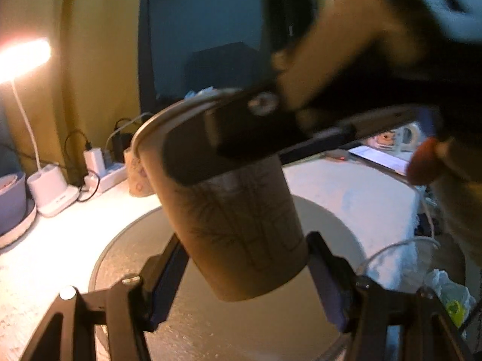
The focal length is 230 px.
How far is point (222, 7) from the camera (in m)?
0.81
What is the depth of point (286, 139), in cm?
5.0
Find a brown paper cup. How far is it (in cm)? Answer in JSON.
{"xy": [237, 224], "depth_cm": 8.6}
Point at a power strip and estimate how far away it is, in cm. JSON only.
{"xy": [115, 173], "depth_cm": 45.6}
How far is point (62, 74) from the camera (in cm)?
35.1
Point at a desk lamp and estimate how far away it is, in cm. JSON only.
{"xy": [53, 195], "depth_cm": 36.2}
